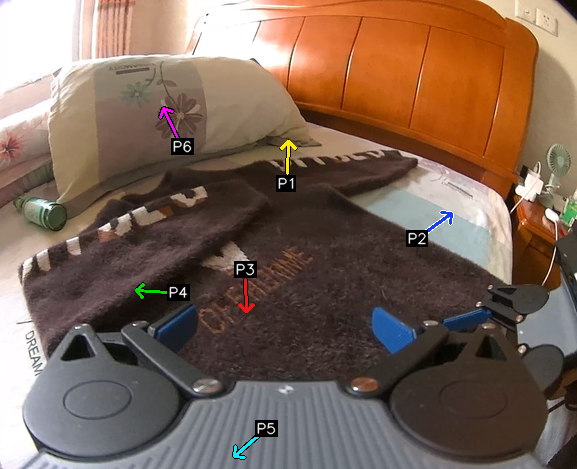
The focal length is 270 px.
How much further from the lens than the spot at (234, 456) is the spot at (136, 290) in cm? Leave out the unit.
19.8

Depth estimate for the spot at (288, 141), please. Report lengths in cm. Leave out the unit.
67.5

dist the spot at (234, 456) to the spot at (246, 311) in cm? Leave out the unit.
21.3

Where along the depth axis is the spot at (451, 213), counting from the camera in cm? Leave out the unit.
45.8

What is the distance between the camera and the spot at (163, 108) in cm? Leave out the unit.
44.8

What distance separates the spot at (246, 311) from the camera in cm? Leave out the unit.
24.8

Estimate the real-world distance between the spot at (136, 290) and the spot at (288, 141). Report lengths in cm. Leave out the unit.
56.0

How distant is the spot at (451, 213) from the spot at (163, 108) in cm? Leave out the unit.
60.7

